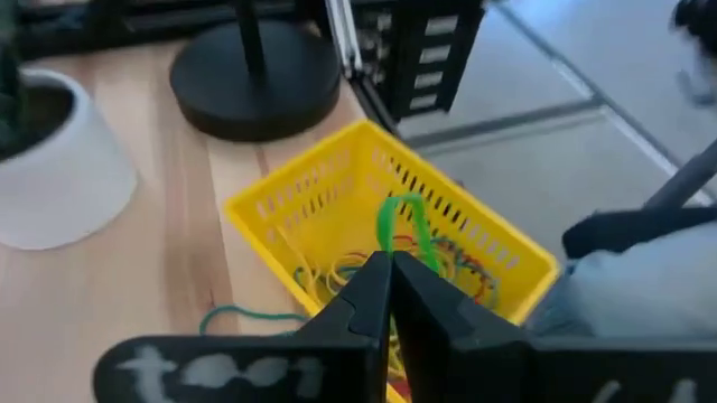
### From where this photo was taken, how far away is the yellow bin at (335, 191)?
A) 42.5cm
B) 25.8cm
B

### How far off is the point at (562, 224) from whoever took this picture?
A) 124.9cm
B) 34.7cm
C) 65.8cm
A

### How far from the camera would you say the point at (445, 382) is?
A) 27.7cm
B) 16.9cm
C) 10.3cm
D) 6.3cm
D

